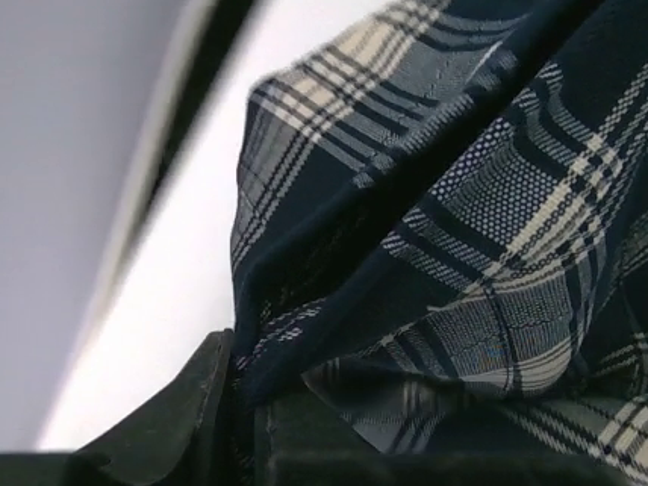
The distance from the camera to the spot at pixel (x=161, y=64) exceeds that to the spot at pixel (x=55, y=94) by 4 in.
Measured from the camera, the closer of the spot at pixel (x=2, y=227) and the spot at pixel (x=37, y=405) is the spot at pixel (x=2, y=227).
The front-to-back separation from the spot at pixel (x=565, y=464) back to the spot at pixel (x=171, y=100) is 22 in.
The range from the camera to the spot at pixel (x=105, y=118) is 20 in.
The estimated distance from the spot at pixel (x=37, y=405) to the spot at pixel (x=105, y=118) is 11 in.
